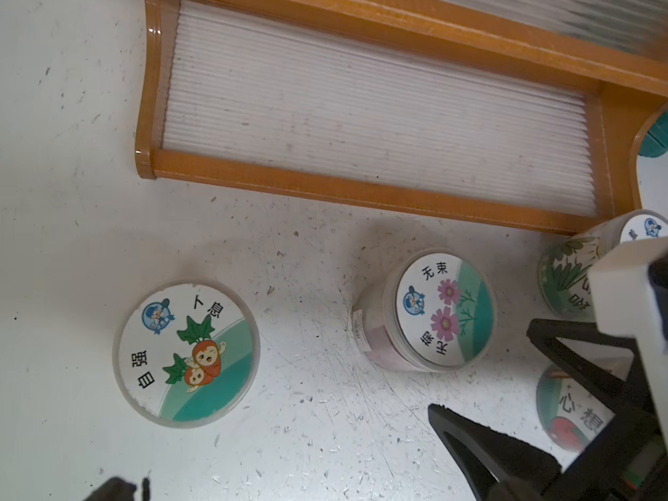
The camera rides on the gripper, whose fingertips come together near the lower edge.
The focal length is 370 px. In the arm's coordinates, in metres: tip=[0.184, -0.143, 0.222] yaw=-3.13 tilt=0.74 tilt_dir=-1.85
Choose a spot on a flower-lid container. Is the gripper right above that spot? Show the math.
Flower-lid container: pixel (440, 309)
Spot straight below the gripper: (248, 421)
Offset right in the image ≈ 0.122 m
Offset up in the image ≈ 0.074 m
Image right, in the arm's axes = (cos(yaw), sin(yaw)) = (cos(-3.13), sin(-3.13)) = (-1.000, -0.012)
Image up, in the arm's axes = (-sin(yaw), cos(yaw)) = (0.012, -1.000)
Move = offset right * image right + offset up * image up = 0.122 * (-1.000, -0.012) + 0.074 * (0.012, -1.000) = (-0.121, -0.075) m
New position = tip + move = (0.184, -0.143) + (-0.121, -0.075) = (0.063, -0.218) m
Length of the move = sqrt((-0.121)^2 + (-0.075)^2) = 0.142 m
Lined up (within 0.02 m)? 0.142 >= 0.02, so no
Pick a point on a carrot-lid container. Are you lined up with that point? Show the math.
Carrot-lid container: pixel (186, 353)
Spot straight below the gripper: (248, 421)
Offset right in the image ≈ -0.044 m
Offset up in the image ≈ 0.044 m
Image right, in the arm's axes = (cos(yaw), sin(yaw)) = (cos(-3.13), sin(-3.13)) = (-1.000, -0.012)
Image up, in the arm's axes = (-sin(yaw), cos(yaw)) = (0.012, -1.000)
Move = offset right * image right + offset up * image up = -0.044 * (-1.000, -0.012) + 0.044 * (0.012, -1.000) = (0.045, -0.043) m
New position = tip + move = (0.184, -0.143) + (0.045, -0.043) = (0.229, -0.186) m
Length of the move = sqrt(0.045^2 + (-0.043)^2) = 0.062 m
Lined up (within 0.02 m)? 0.062 >= 0.02, so no
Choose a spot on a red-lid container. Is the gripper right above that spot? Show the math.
Red-lid container: pixel (572, 411)
Spot straight below the gripper: (248, 421)
Offset right in the image ≈ 0.273 m
Offset up in the image ≈ 0.004 m
Image right, in the arm's axes = (cos(yaw), sin(yaw)) = (cos(-3.13), sin(-3.13)) = (-1.000, -0.012)
Image up, in the arm's axes = (-sin(yaw), cos(yaw)) = (0.012, -1.000)
Move = offset right * image right + offset up * image up = 0.273 * (-1.000, -0.012) + 0.004 * (0.012, -1.000) = (-0.273, -0.007) m
New position = tip + move = (0.184, -0.143) + (-0.273, -0.007) = (-0.089, -0.150) m
Length of the move = sqrt((-0.273)^2 + (-0.007)^2) = 0.273 m
Lined up (within 0.02 m)? 0.273 >= 0.02, so no
